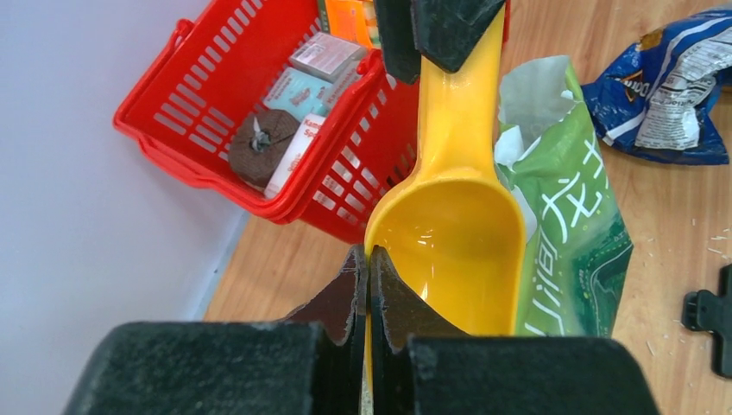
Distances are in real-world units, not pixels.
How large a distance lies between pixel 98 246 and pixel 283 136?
0.27 metres

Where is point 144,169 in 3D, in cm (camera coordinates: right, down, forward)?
(-30.8, -5.5, 50.0)

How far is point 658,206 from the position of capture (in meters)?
0.39

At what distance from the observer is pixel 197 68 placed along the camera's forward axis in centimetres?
48.2

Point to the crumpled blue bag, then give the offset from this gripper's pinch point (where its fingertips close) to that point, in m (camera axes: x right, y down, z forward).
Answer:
(664, 95), offset (0.277, -0.127, 0.199)

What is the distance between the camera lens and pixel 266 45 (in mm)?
541

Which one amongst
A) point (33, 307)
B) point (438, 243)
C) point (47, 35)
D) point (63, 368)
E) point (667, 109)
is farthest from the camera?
point (63, 368)

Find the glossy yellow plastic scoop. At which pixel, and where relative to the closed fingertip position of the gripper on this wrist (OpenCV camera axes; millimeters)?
[449,251], offset (34, -1, 8)

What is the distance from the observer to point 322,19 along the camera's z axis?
0.57 meters

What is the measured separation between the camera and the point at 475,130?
11.9 cm

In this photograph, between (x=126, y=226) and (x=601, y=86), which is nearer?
(x=601, y=86)

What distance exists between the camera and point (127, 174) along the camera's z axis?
1.576ft

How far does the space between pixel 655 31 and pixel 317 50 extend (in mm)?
416

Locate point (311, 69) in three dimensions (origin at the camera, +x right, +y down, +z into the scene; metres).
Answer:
(-0.088, -0.202, 0.533)

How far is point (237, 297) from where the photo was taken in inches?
22.18

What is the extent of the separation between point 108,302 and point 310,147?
40.4 cm

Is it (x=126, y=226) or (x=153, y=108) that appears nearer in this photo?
(x=153, y=108)

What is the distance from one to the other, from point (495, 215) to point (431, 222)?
0.082ft

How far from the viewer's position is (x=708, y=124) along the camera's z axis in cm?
34.5
